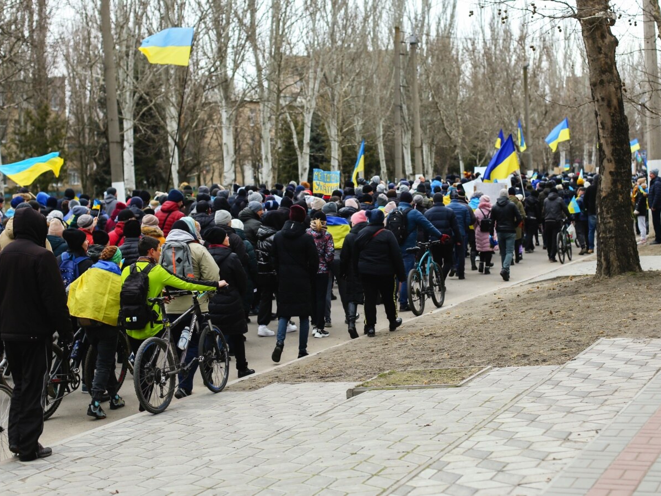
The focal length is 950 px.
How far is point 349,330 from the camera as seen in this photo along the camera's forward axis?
44.2 feet

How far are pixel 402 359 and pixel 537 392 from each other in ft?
9.42

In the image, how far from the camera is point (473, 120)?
2879 inches

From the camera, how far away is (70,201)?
1732 centimetres

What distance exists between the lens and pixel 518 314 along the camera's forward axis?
13254 mm

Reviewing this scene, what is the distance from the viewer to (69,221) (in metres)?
15.8

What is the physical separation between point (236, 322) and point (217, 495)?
440 cm

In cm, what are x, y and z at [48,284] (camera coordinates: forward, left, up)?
(747, 220, -28)

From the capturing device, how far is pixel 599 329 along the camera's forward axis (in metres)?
11.1

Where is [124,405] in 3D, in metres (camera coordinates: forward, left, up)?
(9.98, 2.15, -1.65)

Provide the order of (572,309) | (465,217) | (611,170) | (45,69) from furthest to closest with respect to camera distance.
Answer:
(45,69) > (465,217) > (611,170) > (572,309)

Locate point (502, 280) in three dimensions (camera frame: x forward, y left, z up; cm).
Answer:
(2003, -363, -69)

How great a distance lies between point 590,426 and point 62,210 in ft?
41.6

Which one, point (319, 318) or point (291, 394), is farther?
point (319, 318)

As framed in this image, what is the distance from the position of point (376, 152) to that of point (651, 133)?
52.0m

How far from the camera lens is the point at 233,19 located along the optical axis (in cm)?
4080

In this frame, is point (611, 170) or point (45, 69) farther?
point (45, 69)

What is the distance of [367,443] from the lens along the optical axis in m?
7.03

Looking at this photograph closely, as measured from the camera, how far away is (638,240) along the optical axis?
88.4ft

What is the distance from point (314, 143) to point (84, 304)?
59.9m

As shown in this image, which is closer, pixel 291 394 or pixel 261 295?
pixel 291 394

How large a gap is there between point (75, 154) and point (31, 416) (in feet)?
175

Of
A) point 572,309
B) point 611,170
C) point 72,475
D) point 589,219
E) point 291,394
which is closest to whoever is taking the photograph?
point 72,475
